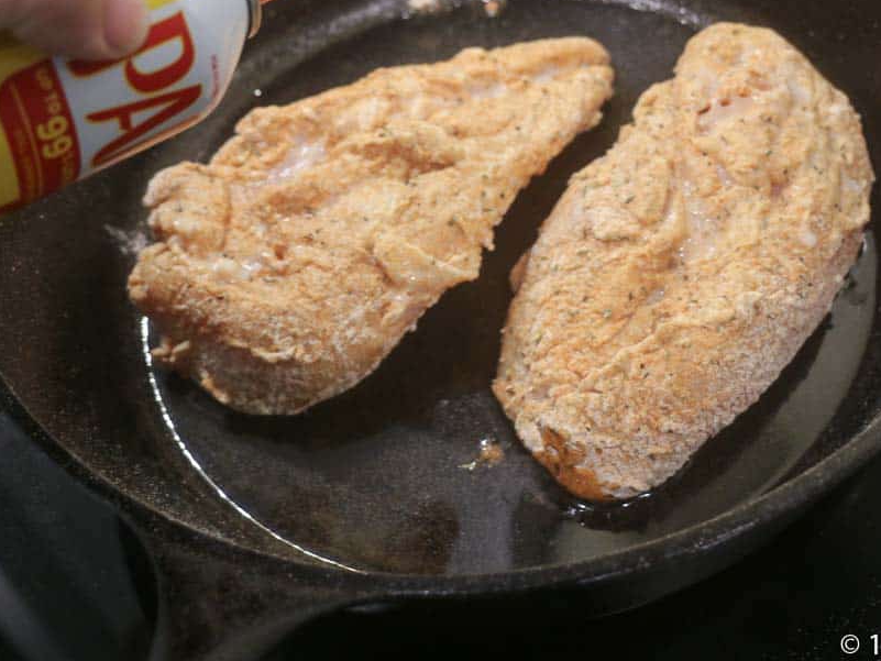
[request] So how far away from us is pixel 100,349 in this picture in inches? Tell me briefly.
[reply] About 21.9 inches.
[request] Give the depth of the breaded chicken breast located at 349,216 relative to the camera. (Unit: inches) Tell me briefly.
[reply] 21.4 inches from the camera.
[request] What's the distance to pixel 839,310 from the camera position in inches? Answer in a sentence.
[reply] I'd say 21.6 inches.
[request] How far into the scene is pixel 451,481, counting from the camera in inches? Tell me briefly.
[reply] 20.6 inches.
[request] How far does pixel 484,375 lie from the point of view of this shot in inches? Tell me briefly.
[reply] Close to 21.5 inches.
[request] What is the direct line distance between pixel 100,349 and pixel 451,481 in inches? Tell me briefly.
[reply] Roughly 4.7 inches.
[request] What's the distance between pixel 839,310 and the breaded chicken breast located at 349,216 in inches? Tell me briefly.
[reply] Looks like 6.1 inches.
